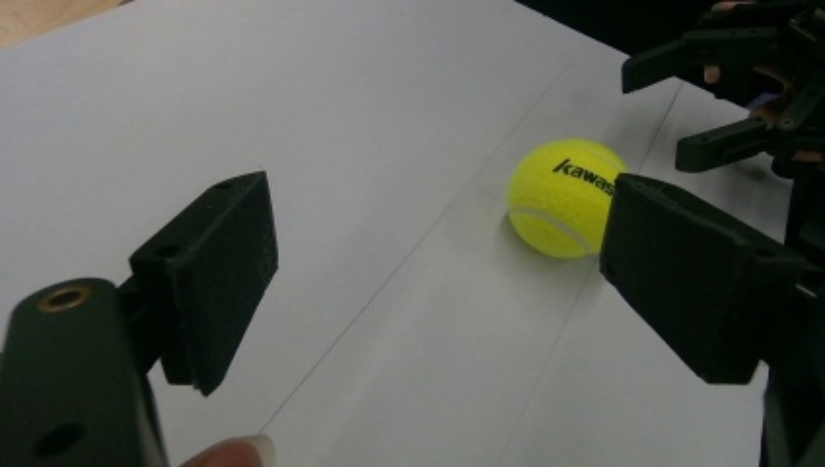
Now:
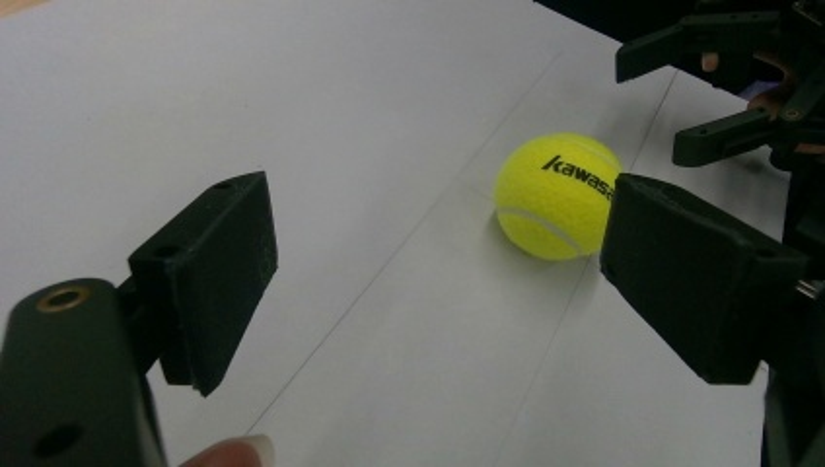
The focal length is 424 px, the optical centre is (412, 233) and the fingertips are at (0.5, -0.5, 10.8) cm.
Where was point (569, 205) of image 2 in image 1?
[577, 205]
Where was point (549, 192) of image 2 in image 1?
[559, 192]
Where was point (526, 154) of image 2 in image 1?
[537, 158]
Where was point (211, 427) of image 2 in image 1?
[224, 425]
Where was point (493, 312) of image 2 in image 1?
[504, 307]
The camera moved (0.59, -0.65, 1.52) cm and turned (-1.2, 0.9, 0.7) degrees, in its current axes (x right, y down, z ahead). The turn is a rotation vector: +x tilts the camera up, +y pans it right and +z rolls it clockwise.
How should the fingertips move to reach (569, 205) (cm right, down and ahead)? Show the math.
Match in image 1: (577, 205)
Lens distortion: small
Corrected for the turn = (577, 205) rotated by (1.2, -0.9, -0.7) degrees = (569, 194)
Shift in y = 194 - 205 = -11 px
Pixels from centre = 194 - 233 = -39 px
Depth = (focal length * move down - pixels from centre * move ahead) / shift = (424 * (-0.65) - (-39) * 1.52) / (-11) = (-275.6 - (-59.28)) / (-11) = -216.32 / (-11) = 19.7 cm
Right of the camera = (x - centre x) * depth / focal length = (569 - 412) * 19.7 / 424 = 7.3 cm
Down from the camera = (y - centre y) * depth / focal length = (205 - 233) * 19.7 / 424 = -1.3 cm
From the fingertips = (right, down, depth) - fingertips = (7.3, -1.3, 19.7) - (0.5, -0.5, 10.8) = (6.8, -0.8, 8.9) cm
If I closed now, would that point be between the fingertips? no
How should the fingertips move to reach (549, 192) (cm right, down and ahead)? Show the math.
Match in image 1: (559, 192)
Lens distortion: small
Corrected for the turn = (559, 192) rotated by (1.2, -0.9, -0.7) degrees = (551, 182)
Shift in y = 182 - 192 = -10 px
Pixels from centre = 182 - 233 = -51 px
Depth = (focal length * move down - pixels from centre * move ahead) / shift = (424 * (-0.65) - (-51) * 1.52) / (-10) = (-275.6 - (-77.52)) / (-10) = -198.08 / (-10) = 19.8 cm
Right of the camera = (x - centre x) * depth / focal length = (549 - 412) * 19.8 / 424 = 6.4 cm
Down from the camera = (y - centre y) * depth / focal length = (192 - 233) * 19.8 / 424 = -1.9 cm
From the fingertips = (right, down, depth) - fingertips = (6.4, -1.9, 19.8) - (0.5, -0.5, 10.8) = (5.9, -1.4, 9.0) cm
If I closed now, would that point be between the fingertips? no
